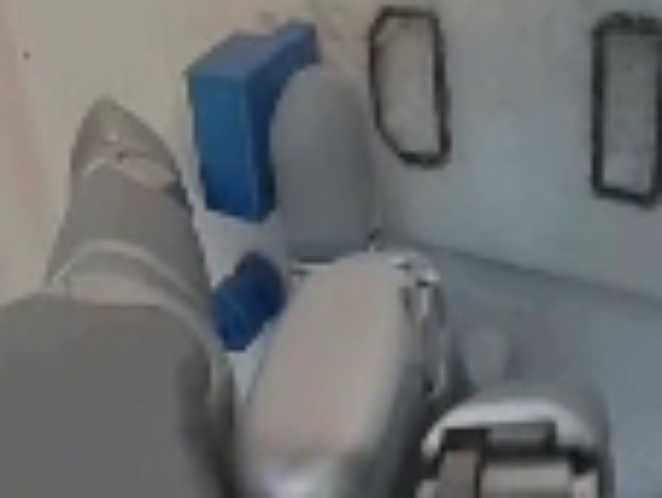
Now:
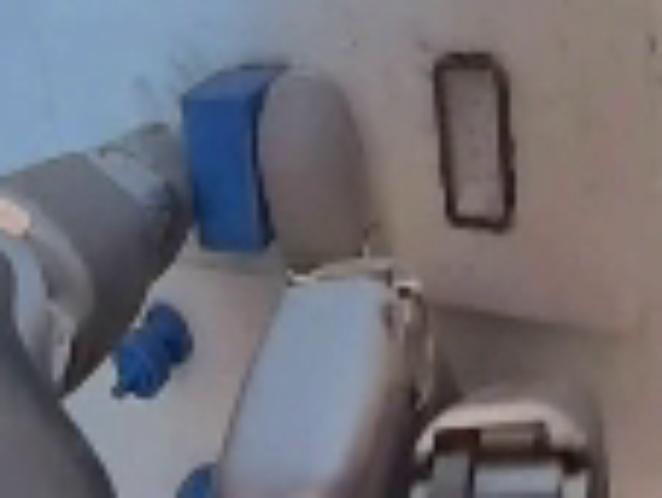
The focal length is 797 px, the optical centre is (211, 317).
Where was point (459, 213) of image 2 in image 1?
[605, 184]
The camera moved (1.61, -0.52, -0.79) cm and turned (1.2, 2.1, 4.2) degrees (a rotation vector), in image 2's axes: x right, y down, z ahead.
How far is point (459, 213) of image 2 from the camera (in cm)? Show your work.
Same point in image 1: (605, 184)
Lens distortion: too large to triangulate
Depth by eye ≈ 12.6 cm
